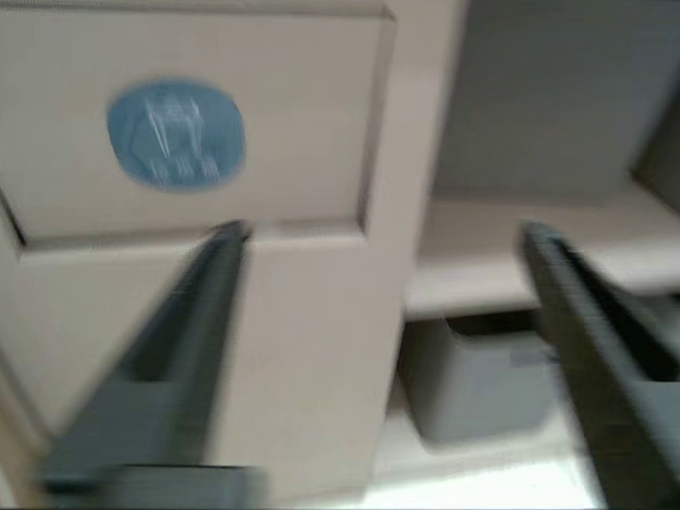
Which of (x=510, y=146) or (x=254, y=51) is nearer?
(x=254, y=51)

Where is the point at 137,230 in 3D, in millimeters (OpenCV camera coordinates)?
(-179, -22, 435)

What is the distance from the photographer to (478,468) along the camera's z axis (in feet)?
2.87

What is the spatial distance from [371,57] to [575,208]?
19.12 inches

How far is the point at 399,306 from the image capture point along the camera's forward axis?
54.9 cm

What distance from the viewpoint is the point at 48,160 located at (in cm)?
36.8

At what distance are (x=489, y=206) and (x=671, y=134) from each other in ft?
1.00

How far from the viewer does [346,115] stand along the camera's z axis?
39.8 cm

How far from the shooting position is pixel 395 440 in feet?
2.85

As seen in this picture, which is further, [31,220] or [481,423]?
[481,423]

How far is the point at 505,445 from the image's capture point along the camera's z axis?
885 millimetres

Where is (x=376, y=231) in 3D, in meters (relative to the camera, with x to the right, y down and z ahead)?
(0.034, -0.022, 0.473)

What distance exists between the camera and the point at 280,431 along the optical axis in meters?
0.66

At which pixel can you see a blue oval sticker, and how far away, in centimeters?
(176,131), 37.7 centimeters

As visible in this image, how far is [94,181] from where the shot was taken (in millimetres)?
391

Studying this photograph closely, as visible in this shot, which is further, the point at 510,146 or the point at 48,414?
the point at 510,146

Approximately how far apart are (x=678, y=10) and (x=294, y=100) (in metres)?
0.50

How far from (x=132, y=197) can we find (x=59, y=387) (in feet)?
0.80
